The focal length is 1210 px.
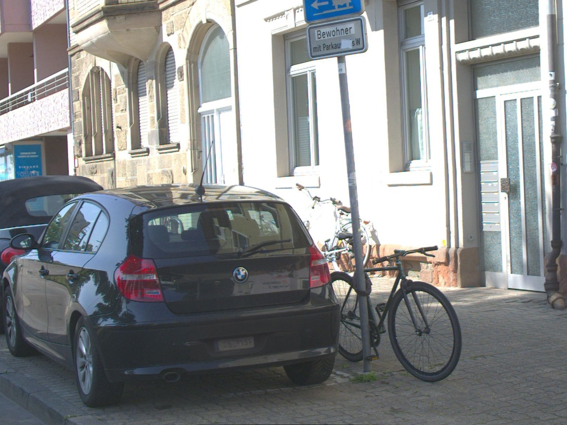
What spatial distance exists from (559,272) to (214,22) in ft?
32.3

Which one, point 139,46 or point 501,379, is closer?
point 501,379

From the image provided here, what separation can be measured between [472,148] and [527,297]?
6.11ft

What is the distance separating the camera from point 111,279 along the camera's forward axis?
7.57 m

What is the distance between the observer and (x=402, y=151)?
14503 mm

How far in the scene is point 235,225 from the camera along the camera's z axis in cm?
894

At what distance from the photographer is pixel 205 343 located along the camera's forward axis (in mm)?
7471

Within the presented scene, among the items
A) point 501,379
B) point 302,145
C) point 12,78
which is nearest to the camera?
point 501,379

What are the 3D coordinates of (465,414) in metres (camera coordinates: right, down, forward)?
(1.10, 1.22, 7.33)

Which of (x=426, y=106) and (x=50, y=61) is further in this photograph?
(x=50, y=61)

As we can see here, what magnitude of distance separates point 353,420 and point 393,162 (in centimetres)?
743

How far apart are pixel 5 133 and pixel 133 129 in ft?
54.4

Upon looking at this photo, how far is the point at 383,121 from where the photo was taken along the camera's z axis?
14599mm

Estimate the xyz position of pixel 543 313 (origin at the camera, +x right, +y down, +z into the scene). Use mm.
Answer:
(2395, 932, 11205)

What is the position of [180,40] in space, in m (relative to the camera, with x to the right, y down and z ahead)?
(-1.83, -3.02, 21.51)

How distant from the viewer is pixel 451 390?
8.05 metres

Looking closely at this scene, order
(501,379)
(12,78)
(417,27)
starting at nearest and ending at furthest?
(501,379) → (417,27) → (12,78)

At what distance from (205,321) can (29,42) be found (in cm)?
3108

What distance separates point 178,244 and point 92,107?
20277mm

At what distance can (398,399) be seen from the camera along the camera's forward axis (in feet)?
26.3

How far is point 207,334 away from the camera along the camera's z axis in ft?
24.2

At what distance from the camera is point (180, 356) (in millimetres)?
7398

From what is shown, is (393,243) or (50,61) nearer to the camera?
(393,243)
